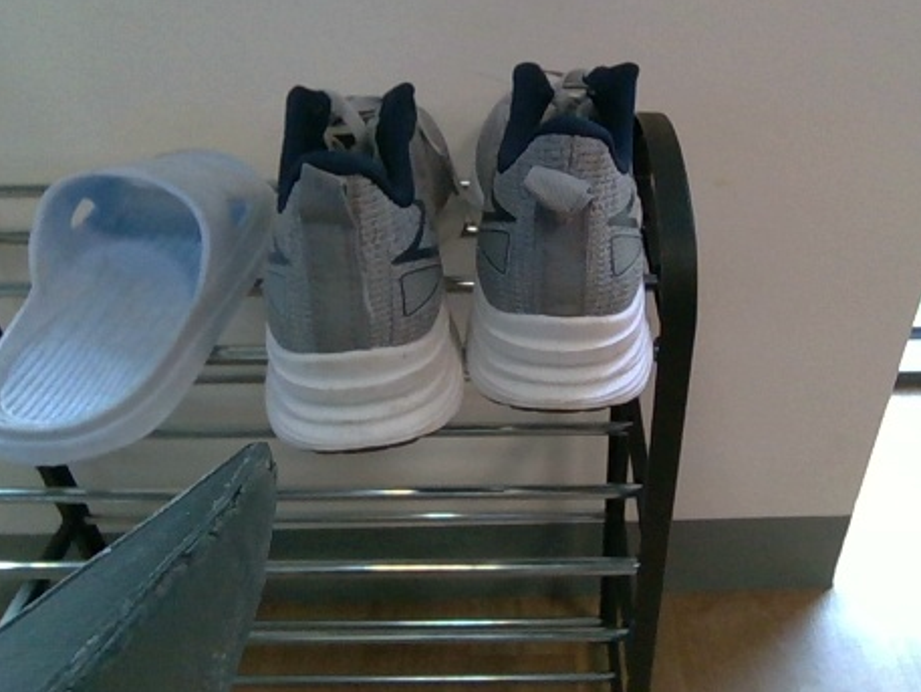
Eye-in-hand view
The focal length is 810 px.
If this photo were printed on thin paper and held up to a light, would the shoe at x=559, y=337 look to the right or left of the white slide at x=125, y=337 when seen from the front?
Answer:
right
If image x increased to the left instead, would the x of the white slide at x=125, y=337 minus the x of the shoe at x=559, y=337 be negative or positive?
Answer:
positive
